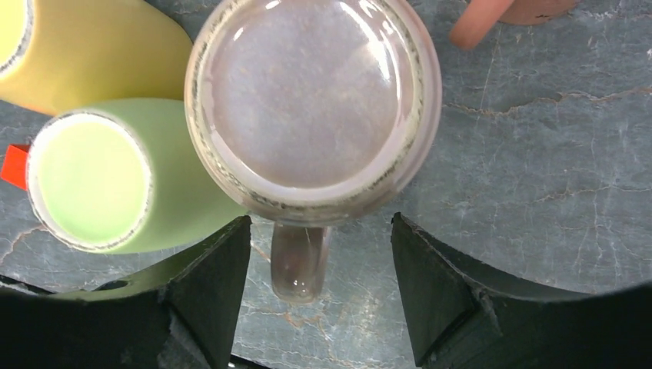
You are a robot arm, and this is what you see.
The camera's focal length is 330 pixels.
### Spin the picture a full turn in its own plane. Which side of the base-up pinkish mug @ x=313, y=78 is the green mug @ x=128, y=196 on then, right or left?
(A) right (B) left
B

### Suppose a pointer is wrongly resting on the green mug @ x=128, y=196 instead of the base-up pinkish mug @ x=313, y=78. To fix it, should it slide right or left in the picture?
(A) left (B) right
B

